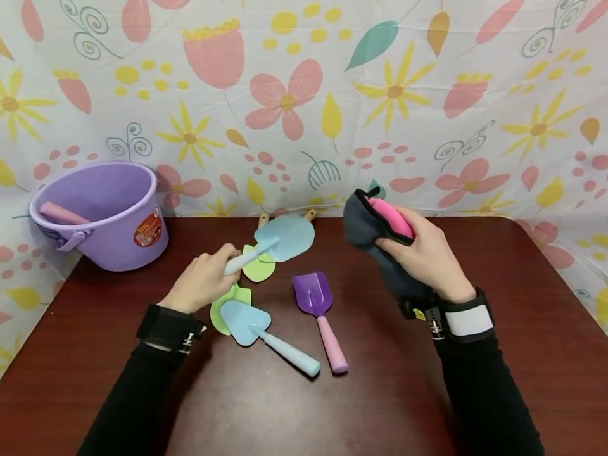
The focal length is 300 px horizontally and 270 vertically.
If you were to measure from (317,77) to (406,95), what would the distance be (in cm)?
14.4

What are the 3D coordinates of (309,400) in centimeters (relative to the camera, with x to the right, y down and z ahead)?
(0.8, 28.6, 45.2)

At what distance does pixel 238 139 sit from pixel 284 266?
0.973 ft

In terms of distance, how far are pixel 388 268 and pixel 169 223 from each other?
1.774 ft

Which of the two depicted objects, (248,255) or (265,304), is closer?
(248,255)

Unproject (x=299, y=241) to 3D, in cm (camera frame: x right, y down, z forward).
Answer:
(-0.7, 2.3, 45.5)

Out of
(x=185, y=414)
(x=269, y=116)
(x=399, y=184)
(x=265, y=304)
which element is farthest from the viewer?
(x=399, y=184)

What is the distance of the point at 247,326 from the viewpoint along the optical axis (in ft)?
1.694

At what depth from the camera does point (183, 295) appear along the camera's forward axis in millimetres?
408

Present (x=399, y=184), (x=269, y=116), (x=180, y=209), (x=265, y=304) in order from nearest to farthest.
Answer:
1. (x=269, y=116)
2. (x=265, y=304)
3. (x=399, y=184)
4. (x=180, y=209)

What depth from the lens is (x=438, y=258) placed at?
0.383 m

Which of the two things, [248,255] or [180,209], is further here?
[180,209]

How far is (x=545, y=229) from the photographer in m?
0.684

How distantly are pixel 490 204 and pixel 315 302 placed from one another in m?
0.502

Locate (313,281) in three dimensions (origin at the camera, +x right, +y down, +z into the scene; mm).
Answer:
(18, 114, 574)

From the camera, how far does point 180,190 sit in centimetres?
65.5

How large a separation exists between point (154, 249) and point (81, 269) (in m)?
0.165

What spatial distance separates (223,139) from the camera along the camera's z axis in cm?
54.6

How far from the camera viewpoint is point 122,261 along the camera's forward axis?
0.561m

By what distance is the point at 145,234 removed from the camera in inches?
21.98

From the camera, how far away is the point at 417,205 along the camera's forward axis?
703 mm

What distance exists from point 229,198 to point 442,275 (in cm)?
48.0

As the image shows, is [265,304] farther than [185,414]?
Yes
